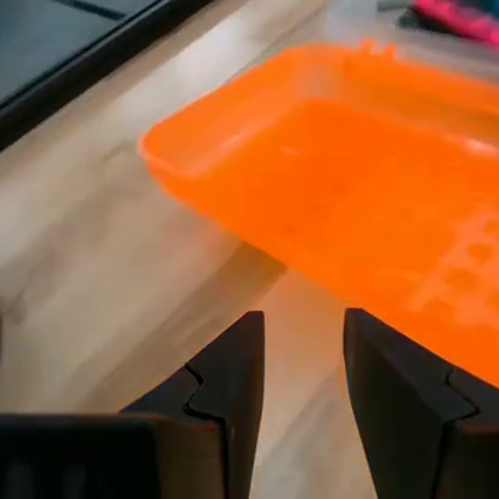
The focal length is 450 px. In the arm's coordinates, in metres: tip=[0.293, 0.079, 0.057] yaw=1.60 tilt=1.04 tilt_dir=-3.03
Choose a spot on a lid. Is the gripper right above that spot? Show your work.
Lid: at (442, 236)
Going straight down, the gripper lands at: (320, 428)
Error right in the picture: about 0.060 m
Error up in the picture: about 0.078 m
Picture right, in the arm's axes = (cos(yaw), sin(yaw)) = (cos(1.60), sin(1.60)) = (-0.029, 1.000)
Picture up, in the arm's axes = (-sin(yaw), cos(yaw)) = (-1.000, -0.029)
Move = error right * picture right + error up * picture up = 0.060 * (-0.029, 1.000) + 0.078 * (-1.000, -0.029) = (-0.080, 0.058) m
Goal = tip + move = (0.293, 0.079) + (-0.080, 0.058) = (0.213, 0.137) m
Length of the move = sqrt((-0.080)^2 + 0.058^2) = 0.099 m
Lined up (within 0.02 m)? 0.099 >= 0.02, so no
